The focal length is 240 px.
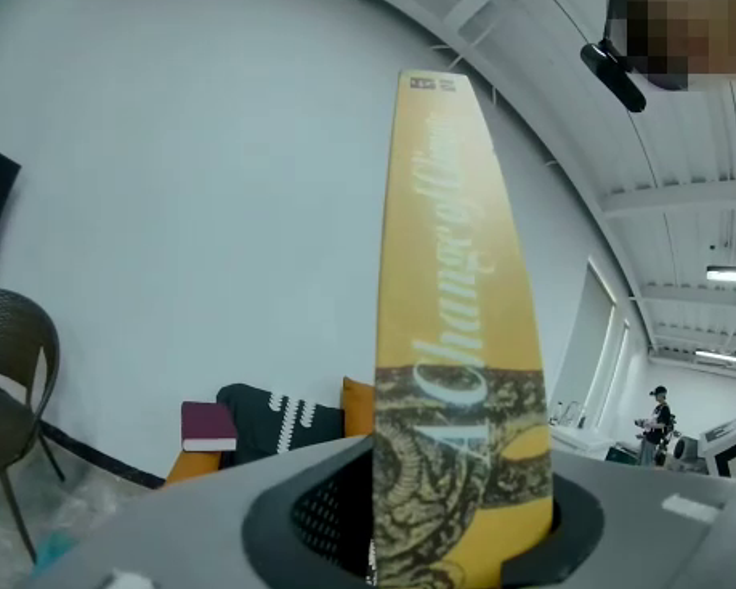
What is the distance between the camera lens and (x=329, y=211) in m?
0.975

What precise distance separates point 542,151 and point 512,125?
14.30 inches

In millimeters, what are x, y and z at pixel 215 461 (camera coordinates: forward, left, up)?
(588, 476, -469)

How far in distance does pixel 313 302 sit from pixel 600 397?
3.732 metres

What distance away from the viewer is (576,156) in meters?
1.330

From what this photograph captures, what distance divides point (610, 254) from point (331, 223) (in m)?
2.955

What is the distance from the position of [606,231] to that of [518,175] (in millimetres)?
1258

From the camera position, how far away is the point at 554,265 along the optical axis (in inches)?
56.87

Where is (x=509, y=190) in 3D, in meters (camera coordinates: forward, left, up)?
(1.274, -0.833, 0.669)

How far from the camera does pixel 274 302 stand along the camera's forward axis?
3.000 ft

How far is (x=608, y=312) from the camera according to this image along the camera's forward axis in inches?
85.50

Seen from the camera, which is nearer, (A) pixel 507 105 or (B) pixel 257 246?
(B) pixel 257 246

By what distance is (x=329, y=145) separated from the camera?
969 mm

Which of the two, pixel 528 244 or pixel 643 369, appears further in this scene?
pixel 643 369

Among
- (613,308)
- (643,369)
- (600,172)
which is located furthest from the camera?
(643,369)

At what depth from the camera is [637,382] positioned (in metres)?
2.615

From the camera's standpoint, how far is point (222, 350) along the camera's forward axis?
0.847 meters

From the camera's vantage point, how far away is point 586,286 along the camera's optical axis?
1839 mm

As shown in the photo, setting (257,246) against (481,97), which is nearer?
(257,246)

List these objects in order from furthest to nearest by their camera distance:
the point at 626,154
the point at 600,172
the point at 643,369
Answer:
the point at 643,369 > the point at 600,172 > the point at 626,154

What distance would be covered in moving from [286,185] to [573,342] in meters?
2.560

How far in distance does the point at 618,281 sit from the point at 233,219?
370.6cm

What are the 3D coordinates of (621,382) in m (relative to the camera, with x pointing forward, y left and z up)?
(2.335, -3.912, -1.338)
